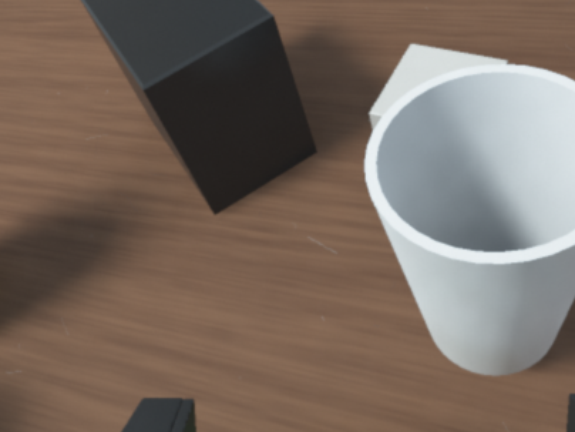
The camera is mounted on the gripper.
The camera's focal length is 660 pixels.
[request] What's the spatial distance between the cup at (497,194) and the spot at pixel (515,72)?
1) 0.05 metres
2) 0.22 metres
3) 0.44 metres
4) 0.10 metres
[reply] 1) 0.05 metres
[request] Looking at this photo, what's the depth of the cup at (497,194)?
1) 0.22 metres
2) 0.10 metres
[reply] 1) 0.22 metres
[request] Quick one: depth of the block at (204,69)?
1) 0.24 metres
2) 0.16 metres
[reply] 1) 0.24 metres
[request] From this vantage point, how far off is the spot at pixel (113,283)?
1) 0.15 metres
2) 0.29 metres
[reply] 2) 0.29 metres
